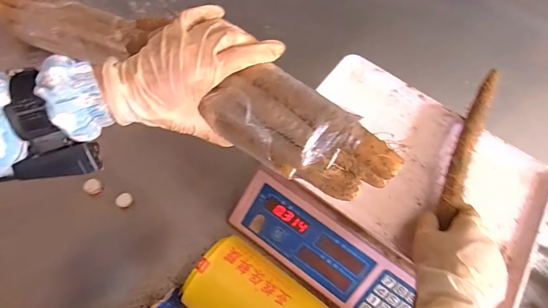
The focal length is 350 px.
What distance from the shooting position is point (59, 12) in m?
0.604

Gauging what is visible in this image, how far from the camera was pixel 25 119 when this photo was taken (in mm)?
290

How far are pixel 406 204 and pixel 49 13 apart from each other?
0.660m

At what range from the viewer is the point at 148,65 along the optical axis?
0.314 metres

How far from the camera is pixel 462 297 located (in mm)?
302

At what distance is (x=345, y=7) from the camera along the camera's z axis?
968mm

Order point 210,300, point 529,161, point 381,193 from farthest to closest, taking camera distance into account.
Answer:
1. point 529,161
2. point 381,193
3. point 210,300

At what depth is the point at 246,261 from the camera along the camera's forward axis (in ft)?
1.365

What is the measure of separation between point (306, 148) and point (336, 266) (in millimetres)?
234

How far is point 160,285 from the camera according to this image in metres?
0.477

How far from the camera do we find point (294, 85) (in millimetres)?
316

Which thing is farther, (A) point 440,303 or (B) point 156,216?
(B) point 156,216

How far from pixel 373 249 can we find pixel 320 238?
0.069 meters

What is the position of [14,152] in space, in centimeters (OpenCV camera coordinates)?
(-22.6, -0.1, 30.1)

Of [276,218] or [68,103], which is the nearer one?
[68,103]

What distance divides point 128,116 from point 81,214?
0.278 m

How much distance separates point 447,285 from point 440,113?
0.930 feet

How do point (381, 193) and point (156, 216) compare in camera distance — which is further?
point (156, 216)

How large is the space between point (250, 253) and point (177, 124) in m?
0.188

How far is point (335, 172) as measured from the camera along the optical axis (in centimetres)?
32.7

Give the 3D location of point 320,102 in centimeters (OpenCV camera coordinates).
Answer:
(4.1, -4.5, 30.6)

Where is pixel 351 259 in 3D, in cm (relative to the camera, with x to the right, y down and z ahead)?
(10.2, 13.9, 45.4)

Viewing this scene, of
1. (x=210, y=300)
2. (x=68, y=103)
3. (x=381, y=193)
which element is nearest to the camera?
(x=68, y=103)
